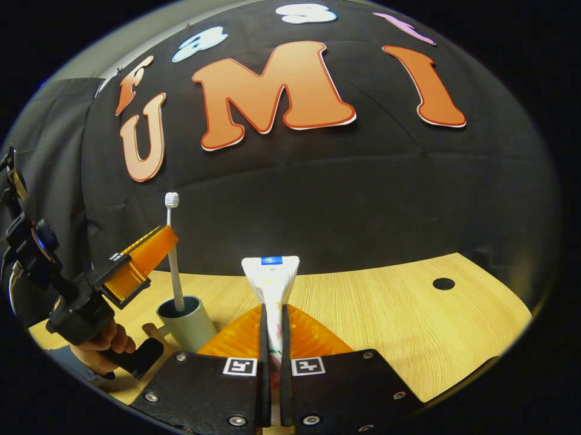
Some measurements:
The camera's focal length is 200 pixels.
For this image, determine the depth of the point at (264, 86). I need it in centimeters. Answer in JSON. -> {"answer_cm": 32.7}
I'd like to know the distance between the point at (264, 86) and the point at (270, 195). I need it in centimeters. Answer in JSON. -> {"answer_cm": 28.4}
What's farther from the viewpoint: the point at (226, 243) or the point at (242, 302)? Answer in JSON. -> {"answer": "point at (226, 243)"}
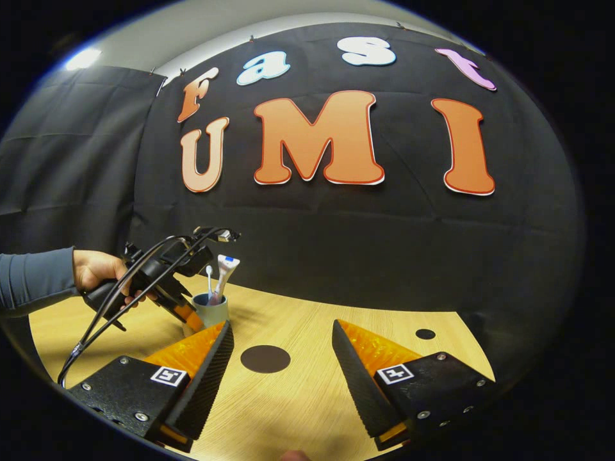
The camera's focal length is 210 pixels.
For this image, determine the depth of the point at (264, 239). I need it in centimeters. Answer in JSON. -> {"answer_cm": 59.6}
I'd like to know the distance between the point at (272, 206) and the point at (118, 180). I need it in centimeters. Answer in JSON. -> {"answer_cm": 77.7}
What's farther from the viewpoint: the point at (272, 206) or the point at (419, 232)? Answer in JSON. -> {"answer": "point at (272, 206)"}
